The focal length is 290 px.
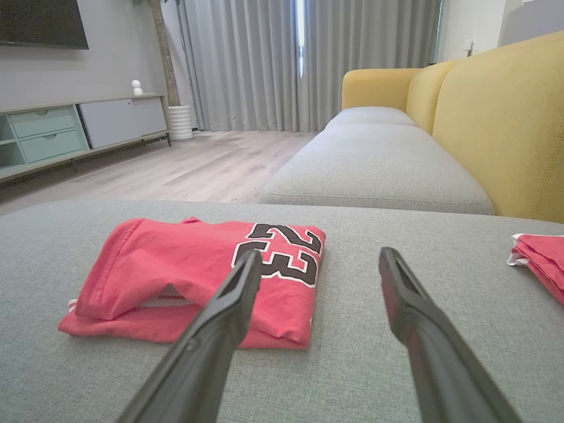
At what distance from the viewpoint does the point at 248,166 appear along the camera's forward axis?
2.250m

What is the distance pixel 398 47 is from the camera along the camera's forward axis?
3.133m

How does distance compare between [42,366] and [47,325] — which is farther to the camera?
[47,325]

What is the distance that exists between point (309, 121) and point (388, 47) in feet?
3.885

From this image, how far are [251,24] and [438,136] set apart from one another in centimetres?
304.0

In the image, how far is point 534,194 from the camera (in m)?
0.501

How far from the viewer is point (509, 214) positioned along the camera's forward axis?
55.9cm

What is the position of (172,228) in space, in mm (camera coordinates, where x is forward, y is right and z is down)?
(305, -109, 17)

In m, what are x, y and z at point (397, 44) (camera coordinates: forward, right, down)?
(3.128, 1.252, -1.812)

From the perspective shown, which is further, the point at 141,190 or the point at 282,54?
the point at 282,54

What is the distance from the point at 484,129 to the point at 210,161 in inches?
80.62

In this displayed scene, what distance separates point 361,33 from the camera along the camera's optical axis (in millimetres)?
3194

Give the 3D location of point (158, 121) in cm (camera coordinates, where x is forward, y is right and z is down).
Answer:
(297.4, -116.4, -85.0)

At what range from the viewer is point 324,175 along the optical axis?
0.707 m

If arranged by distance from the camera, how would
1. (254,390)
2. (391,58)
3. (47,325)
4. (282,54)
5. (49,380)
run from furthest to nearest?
(282,54)
(391,58)
(47,325)
(49,380)
(254,390)

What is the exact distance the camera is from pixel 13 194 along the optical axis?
1.939 m

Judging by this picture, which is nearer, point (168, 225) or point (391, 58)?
point (168, 225)

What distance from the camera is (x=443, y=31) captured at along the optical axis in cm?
267.9

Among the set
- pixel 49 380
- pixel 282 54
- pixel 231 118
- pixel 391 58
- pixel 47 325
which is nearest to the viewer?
pixel 49 380

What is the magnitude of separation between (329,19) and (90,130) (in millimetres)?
2613

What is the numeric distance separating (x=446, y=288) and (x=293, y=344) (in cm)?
15.7

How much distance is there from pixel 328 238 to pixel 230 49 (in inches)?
154.60

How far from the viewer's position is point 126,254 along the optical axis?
0.294 metres
